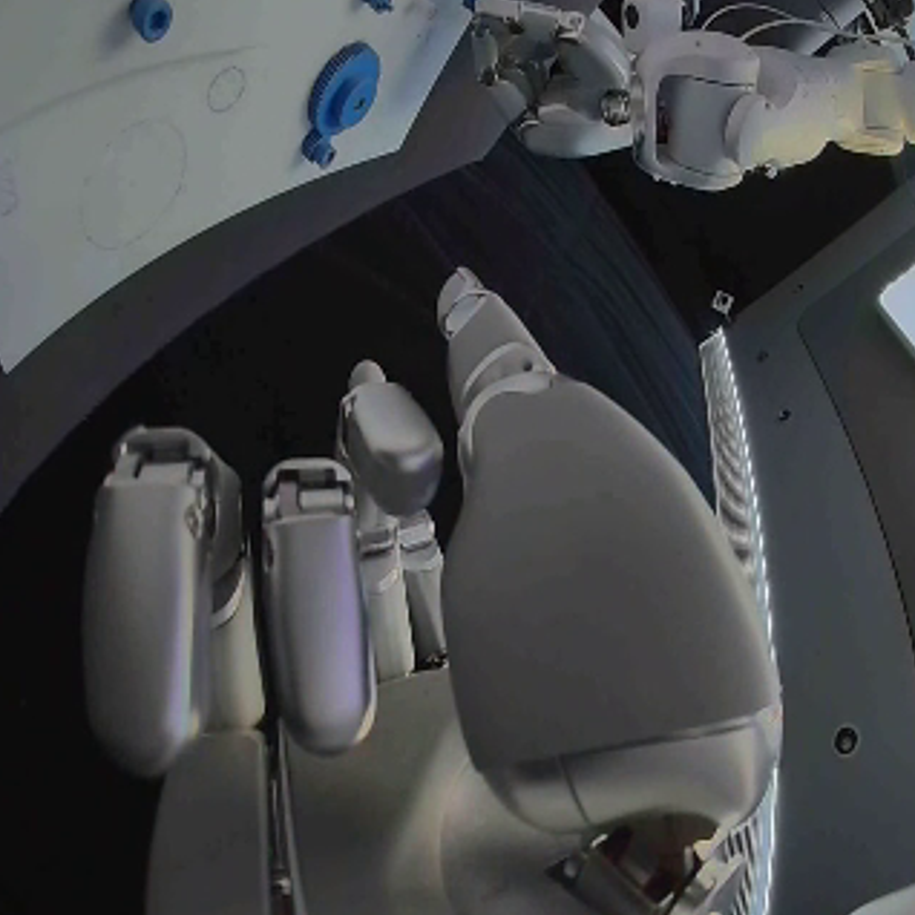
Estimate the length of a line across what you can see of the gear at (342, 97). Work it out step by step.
Actual span ≈ 5.8 cm
Opposite edges: (324, 134), (368, 46)
Span in the image = √((368 - 324)² + (134 - 46)²) = 98 px
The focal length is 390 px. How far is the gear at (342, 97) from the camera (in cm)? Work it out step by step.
Distance from the camera = focal length · actual span / span in the image = 390 · 5.8 / 98 = 23.1 cm
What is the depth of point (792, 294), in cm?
197.3
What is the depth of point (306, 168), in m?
0.271
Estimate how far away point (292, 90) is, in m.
0.190
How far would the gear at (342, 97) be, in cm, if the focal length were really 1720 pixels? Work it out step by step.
Distance from the camera = focal length · actual span / span in the image = 1720 · 5.8 / 98 = 101.8 cm
